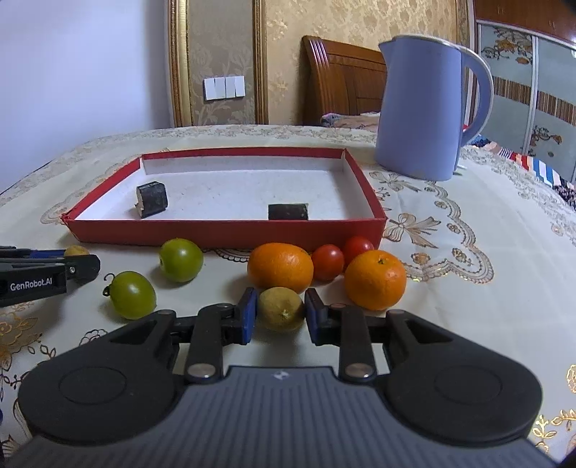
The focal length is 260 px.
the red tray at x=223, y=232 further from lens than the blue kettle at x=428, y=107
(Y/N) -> N.
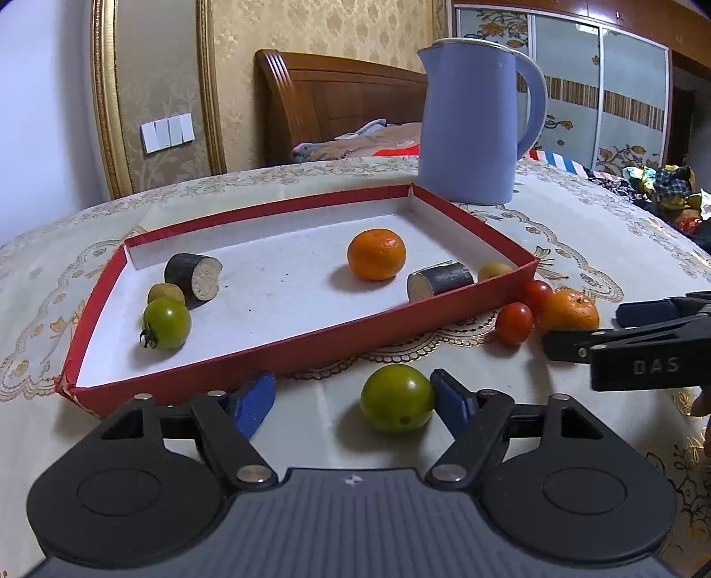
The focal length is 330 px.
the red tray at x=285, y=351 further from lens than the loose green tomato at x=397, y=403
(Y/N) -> Y.
